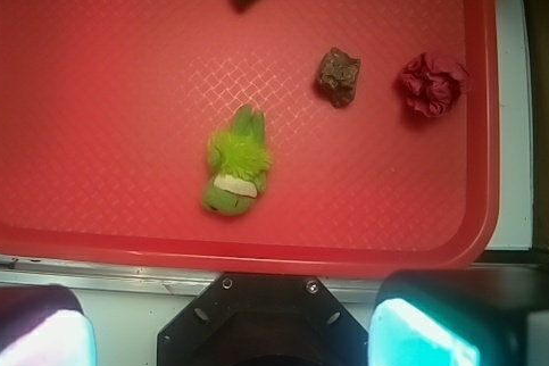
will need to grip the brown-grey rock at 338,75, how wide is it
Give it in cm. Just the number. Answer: 2.9
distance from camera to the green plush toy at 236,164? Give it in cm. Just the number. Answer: 25.2
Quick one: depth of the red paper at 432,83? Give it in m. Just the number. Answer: 0.256
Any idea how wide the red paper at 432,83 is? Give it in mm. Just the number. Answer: 43
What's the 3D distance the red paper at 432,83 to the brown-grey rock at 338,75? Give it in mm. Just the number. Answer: 65
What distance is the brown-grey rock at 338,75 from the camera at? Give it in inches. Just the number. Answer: 10.5
